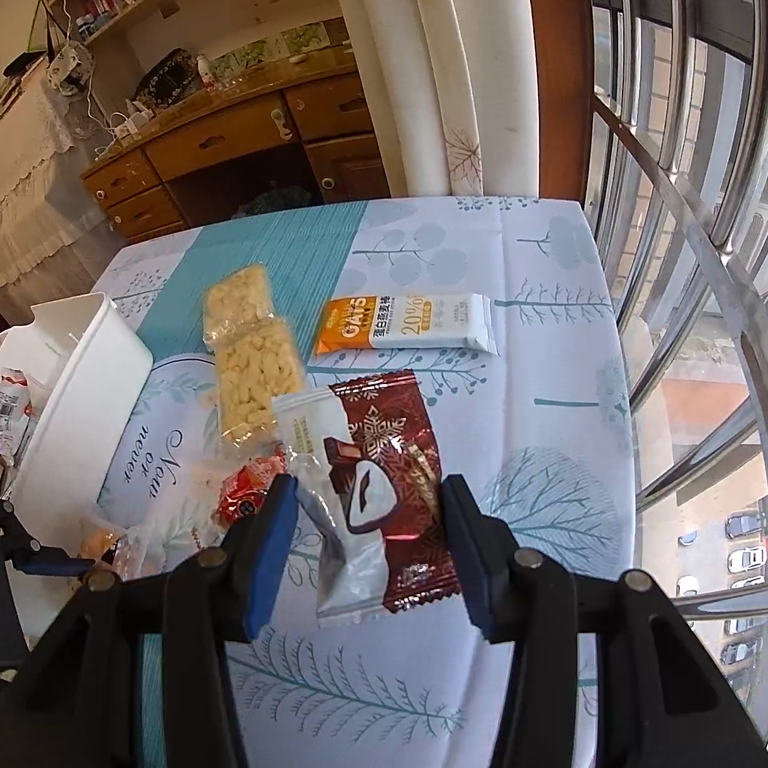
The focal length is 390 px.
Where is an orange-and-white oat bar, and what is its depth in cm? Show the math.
Pixel: (405, 325)
Endpoints: (319, 326), (491, 323)
Size in pixels = sqrt((491 - 319)^2 + (326 - 323)^2) = 172 px
Actual size: about 12.1 cm
Distance from the camera = focal length * actual size / size in pixels = 390 * 12.1 / 172 = 27.4 cm
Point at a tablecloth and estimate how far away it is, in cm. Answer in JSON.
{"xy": [556, 340], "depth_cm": 24.5}
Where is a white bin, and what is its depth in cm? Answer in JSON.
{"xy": [78, 403], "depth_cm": 24.1}
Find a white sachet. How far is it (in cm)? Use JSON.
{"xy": [314, 447], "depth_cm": 12.7}
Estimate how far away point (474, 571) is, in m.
0.079
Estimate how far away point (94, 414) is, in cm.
25.8
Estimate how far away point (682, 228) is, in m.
0.217
